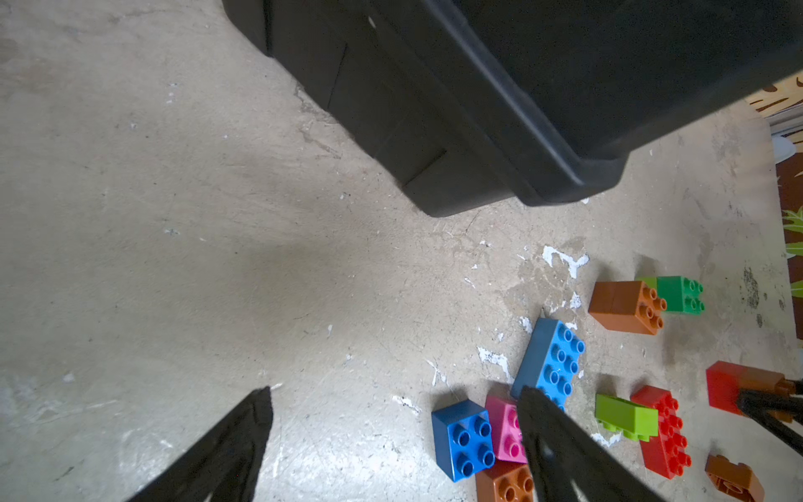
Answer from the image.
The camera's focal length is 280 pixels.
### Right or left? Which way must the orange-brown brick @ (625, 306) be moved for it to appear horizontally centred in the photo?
left

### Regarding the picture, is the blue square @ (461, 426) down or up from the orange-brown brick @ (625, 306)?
down

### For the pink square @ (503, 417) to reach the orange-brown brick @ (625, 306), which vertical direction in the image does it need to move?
up

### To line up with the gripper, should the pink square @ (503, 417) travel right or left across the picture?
left

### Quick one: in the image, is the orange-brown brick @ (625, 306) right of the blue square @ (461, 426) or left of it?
right

